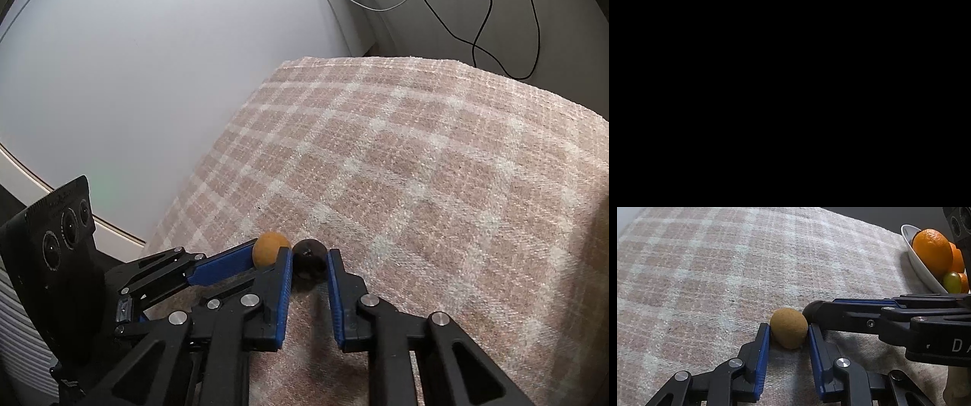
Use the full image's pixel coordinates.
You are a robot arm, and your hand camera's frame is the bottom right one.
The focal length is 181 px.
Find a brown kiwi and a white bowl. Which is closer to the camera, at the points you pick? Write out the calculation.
Brown kiwi: pixel (789, 327), depth ≈ 11.2 cm
White bowl: pixel (918, 260), depth ≈ 19.7 cm
Comparison: 11.2 < 19.7
Closer: brown kiwi
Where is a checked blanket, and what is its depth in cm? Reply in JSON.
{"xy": [690, 263], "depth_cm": 14.3}
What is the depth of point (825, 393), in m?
0.066
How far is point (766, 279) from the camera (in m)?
0.154
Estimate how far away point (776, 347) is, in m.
0.119
